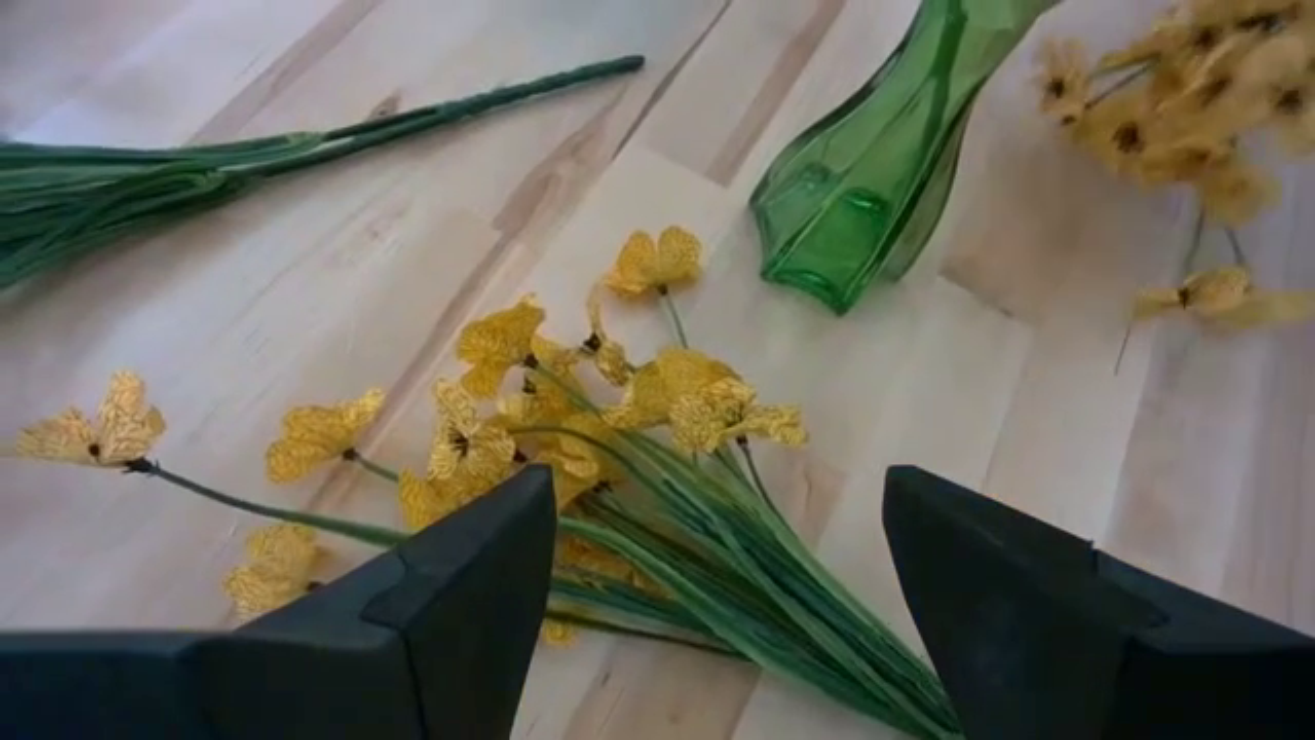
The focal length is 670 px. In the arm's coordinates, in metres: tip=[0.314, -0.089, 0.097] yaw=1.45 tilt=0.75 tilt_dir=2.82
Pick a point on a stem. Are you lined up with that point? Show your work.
Stem: at (664, 294)
Spot straight below the gripper: (647, 555)
Gap right in the image ≈ 0.008 m
Gap up in the image ≈ 0.092 m
Image right, in the arm's axes = (cos(yaw), sin(yaw)) = (cos(1.45), sin(1.45)) = (0.121, 0.993)
Image up, in the arm's axes = (-sin(yaw), cos(yaw)) = (-0.993, 0.121)
Move = gap right × image right + gap up × image up = 0.008 × (0.121, 0.993) + 0.092 × (-0.993, 0.121) = (-0.090, 0.019) m
New position = tip + move = (0.314, -0.089) + (-0.090, 0.019) = (0.224, -0.070) m
Length of the move = √((-0.090)² + 0.019²) = 0.092 m
Lined up (within 0.02 m)? 0.092 ≥ 0.02, so no
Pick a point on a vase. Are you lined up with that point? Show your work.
Vase: at (851, 194)
Spot straight below the gripper: (647, 555)
Gap right in the image ≈ 0.058 m
Gap up in the image ≈ 0.105 m
Image right, in the arm's axes = (cos(yaw), sin(yaw)) = (cos(1.45), sin(1.45)) = (0.121, 0.993)
Image up, in the arm's axes = (-sin(yaw), cos(yaw)) = (-0.993, 0.121)
Move = gap right × image right + gap up × image up = 0.058 × (0.121, 0.993) + 0.105 × (-0.993, 0.121) = (-0.097, 0.070) m
New position = tip + move = (0.314, -0.089) + (-0.097, 0.070) = (0.217, -0.019) m
Length of the move = √((-0.097)² + 0.070²) = 0.120 m
Lined up (within 0.02 m)? 0.120 ≥ 0.02, so no
